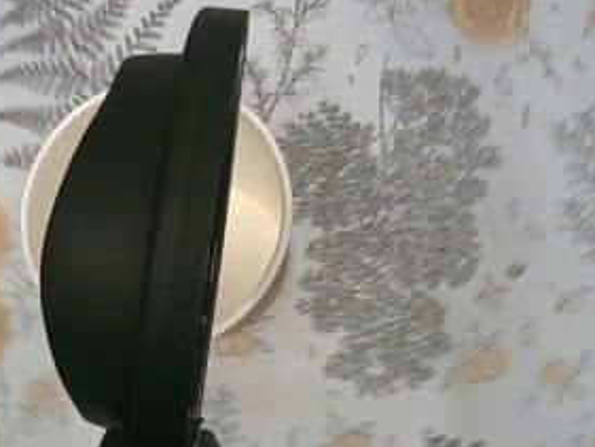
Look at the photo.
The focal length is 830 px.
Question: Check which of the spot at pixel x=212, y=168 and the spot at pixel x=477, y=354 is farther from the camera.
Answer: the spot at pixel x=477, y=354

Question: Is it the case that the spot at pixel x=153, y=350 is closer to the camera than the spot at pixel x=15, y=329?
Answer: yes

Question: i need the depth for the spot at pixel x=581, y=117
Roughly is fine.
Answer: 13 inches

